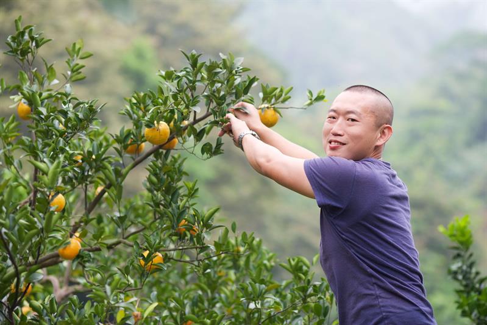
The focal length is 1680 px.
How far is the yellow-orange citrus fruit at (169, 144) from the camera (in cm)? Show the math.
Edges: (162, 149), (177, 138)
True span ~ 5.0 cm
Span in the image = sqrt((177 - 162)**2 + (149 - 138)**2) = 19 px
Distance = focal length * true span / span in the image = 1680 * 5.0 / 19 = 442.1 cm
